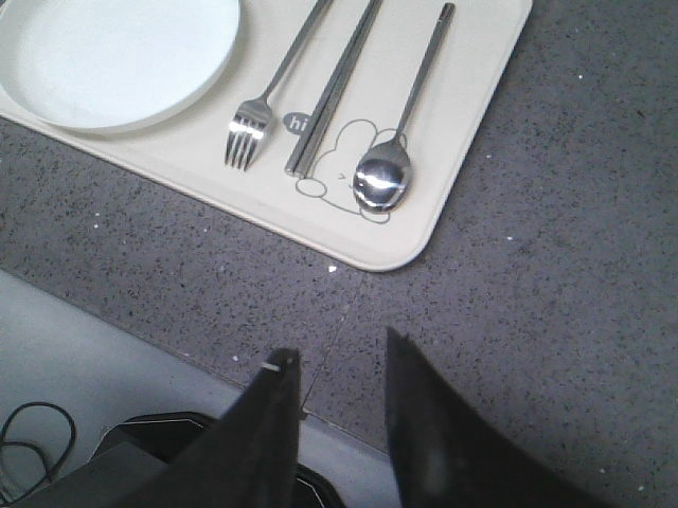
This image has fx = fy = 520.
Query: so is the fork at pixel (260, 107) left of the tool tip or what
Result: Yep.
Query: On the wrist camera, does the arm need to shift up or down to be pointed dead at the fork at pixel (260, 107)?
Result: Needs to go up.
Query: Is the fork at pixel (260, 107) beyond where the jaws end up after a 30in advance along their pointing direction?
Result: Nope.
